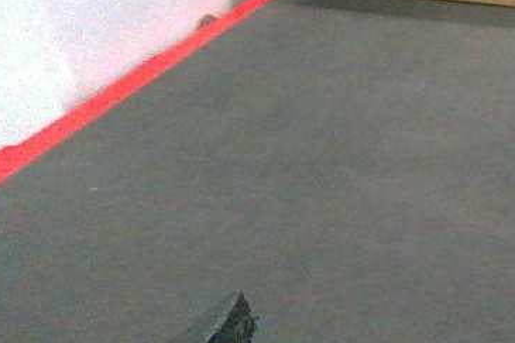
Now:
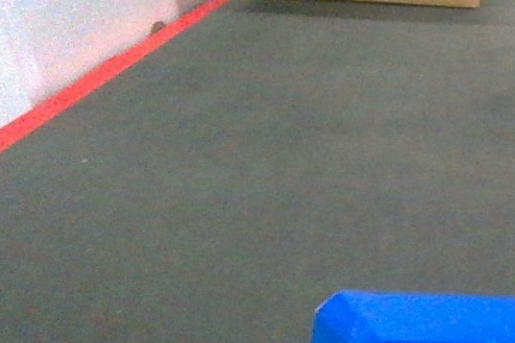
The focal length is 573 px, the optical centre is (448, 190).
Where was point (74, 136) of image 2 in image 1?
[91, 155]
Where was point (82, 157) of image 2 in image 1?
[93, 183]
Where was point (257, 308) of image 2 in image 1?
out of view
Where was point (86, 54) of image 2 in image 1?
[125, 55]
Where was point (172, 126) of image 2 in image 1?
[192, 149]
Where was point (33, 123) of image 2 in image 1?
[58, 134]
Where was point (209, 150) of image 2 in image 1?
[224, 183]
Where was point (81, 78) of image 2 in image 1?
[118, 80]
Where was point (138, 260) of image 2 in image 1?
[117, 329]
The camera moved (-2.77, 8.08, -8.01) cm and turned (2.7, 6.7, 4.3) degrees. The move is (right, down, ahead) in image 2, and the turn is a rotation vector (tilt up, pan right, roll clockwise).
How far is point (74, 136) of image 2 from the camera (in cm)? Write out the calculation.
Same point in image 1: (91, 155)
Lens distortion: small
With the camera's turn undone = (91, 155) rotated by (-2.7, -6.7, -4.3) degrees = (-10, 212)
Parallax in x = -10 - 74 = -84 px
Pixels from centre = -10 - 448 = -458 px
Depth = (focal length × move right - pixels from centre × move ahead) / parallax = (573 × (-2.77) - (-458) × (-8.01)) / (-84) = (-1587.21 - 3668.58) / (-84) = -5255.79 / (-84) = 62.6 cm
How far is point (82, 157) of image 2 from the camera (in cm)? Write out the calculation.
Same point in image 1: (93, 183)
Lens distortion: small
With the camera's turn undone = (93, 183) rotated by (-2.7, -6.7, -4.3) degrees = (-7, 242)
Parallax in x = -7 - 82 = -89 px
Pixels from centre = -7 - 448 = -455 px
Depth = (focal length × move right - pixels from centre × move ahead) / parallax = (573 × (-2.77) - (-455) × (-8.01)) / (-89) = (-1587.21 - 3644.55) / (-89) = -5231.76 / (-89) = 58.8 cm
